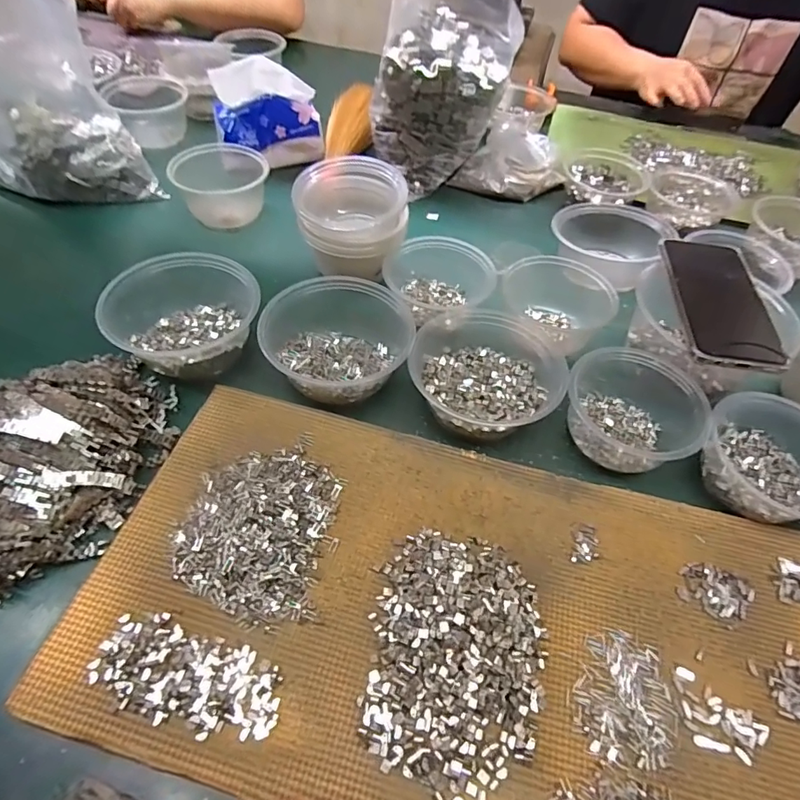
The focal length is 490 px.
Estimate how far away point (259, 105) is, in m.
0.632
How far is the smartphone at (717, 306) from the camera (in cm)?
43.7
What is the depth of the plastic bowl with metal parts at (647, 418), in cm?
42.5
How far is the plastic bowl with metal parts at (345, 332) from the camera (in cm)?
45.7
